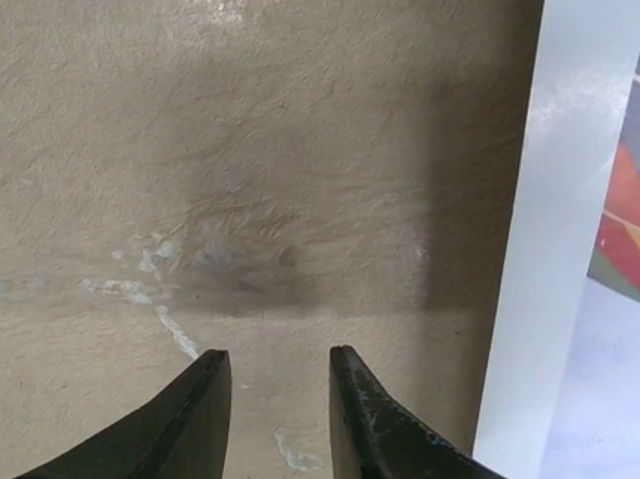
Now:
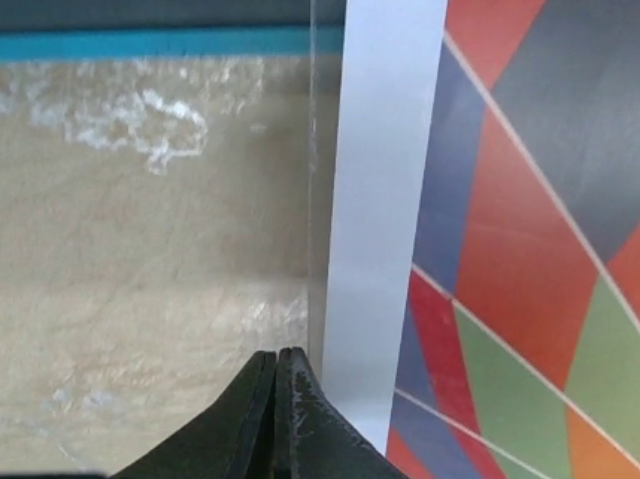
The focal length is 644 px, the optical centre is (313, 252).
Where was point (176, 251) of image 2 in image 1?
[336, 58]
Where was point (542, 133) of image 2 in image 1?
out of view
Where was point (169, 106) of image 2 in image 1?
out of view
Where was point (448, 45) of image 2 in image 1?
out of view
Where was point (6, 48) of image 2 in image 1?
out of view
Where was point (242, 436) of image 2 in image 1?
on the gripper
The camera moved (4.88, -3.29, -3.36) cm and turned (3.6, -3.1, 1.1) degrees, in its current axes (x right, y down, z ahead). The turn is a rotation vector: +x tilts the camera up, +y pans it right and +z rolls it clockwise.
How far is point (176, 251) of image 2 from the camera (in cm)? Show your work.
In image 1: (336, 58)
Lens distortion: small
Without the rotation = (336, 58) rotated by (-3.6, 3.1, -1.1) degrees = (367, 100)
Parallax in x = 367 - 176 = 191 px
Pixels from centre = 367 - 313 = 54 px
Depth = (focal length * move right - pixels from centre * move ahead) / parallax = (644 * 4.88 - 54 * (-3.36)) / 191 = (3142.72 - (-181.44)) / 191 = 3324.16 / 191 = 17.4 cm
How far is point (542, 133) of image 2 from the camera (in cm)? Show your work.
In image 1: out of view, so can't triangulate
Estimated depth ~ 13.3 cm
